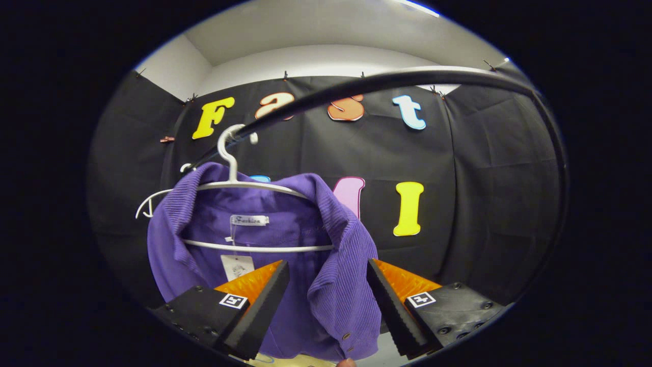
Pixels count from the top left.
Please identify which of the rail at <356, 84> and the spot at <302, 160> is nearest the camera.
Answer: Closer: the rail at <356, 84>
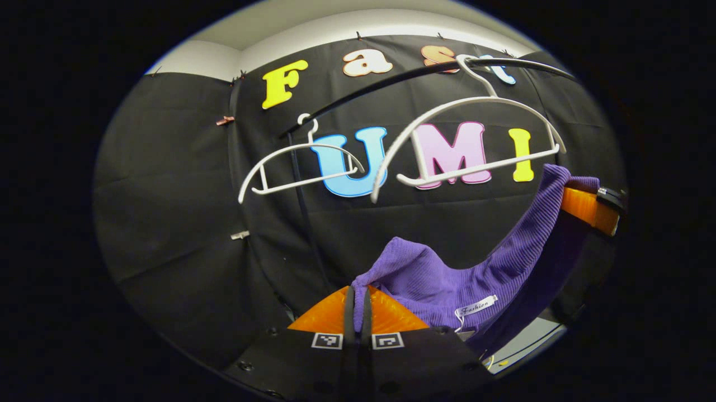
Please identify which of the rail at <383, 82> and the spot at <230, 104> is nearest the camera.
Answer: Closer: the rail at <383, 82>
